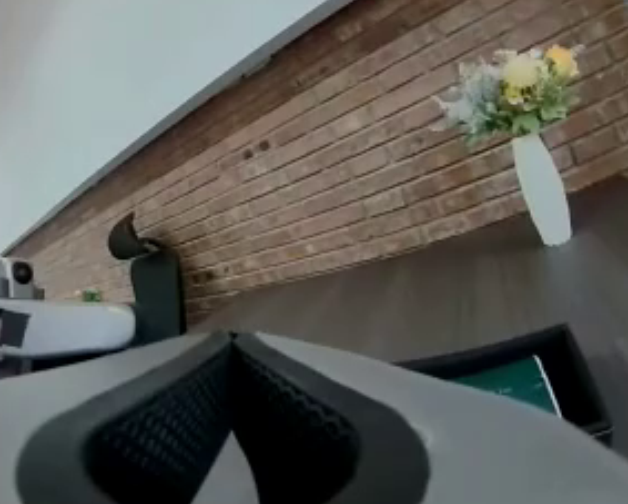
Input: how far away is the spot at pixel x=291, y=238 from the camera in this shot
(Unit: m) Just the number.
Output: 1.057
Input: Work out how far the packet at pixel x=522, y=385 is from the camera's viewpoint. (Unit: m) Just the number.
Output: 0.306
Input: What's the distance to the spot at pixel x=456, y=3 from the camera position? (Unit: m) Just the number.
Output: 0.653
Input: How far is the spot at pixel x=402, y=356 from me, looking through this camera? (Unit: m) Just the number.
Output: 0.533
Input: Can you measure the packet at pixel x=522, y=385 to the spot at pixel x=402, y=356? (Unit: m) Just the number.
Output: 0.237
